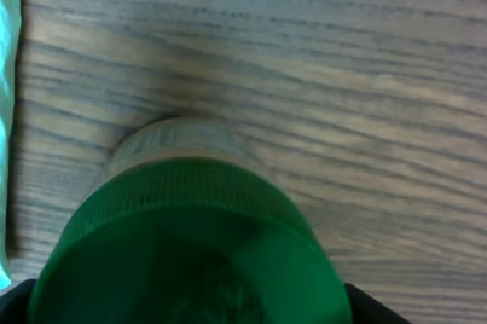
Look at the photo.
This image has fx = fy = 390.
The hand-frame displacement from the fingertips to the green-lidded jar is 0cm left, 2cm up and 2cm back.
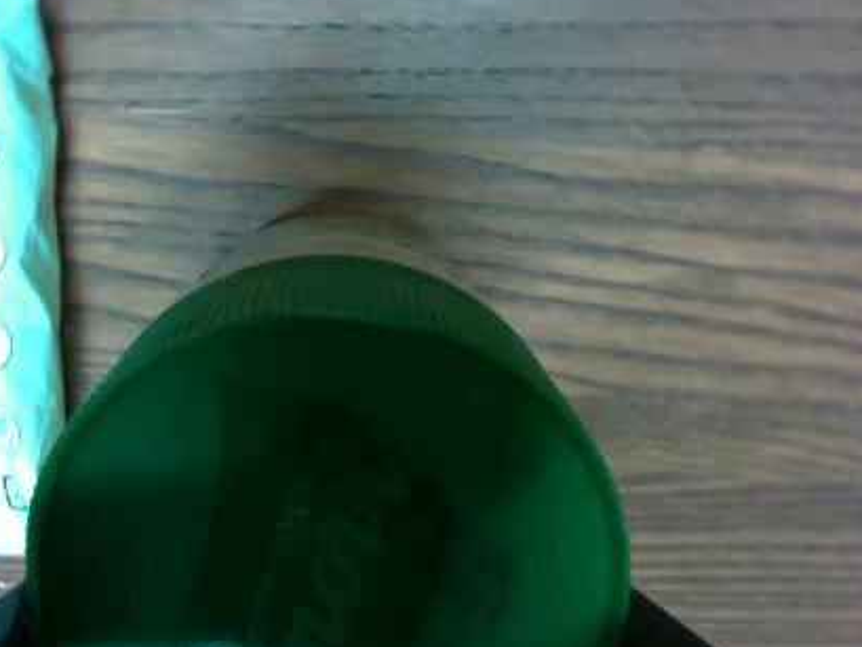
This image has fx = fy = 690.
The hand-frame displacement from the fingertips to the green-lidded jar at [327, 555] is 0cm left, 2cm up and 2cm back.
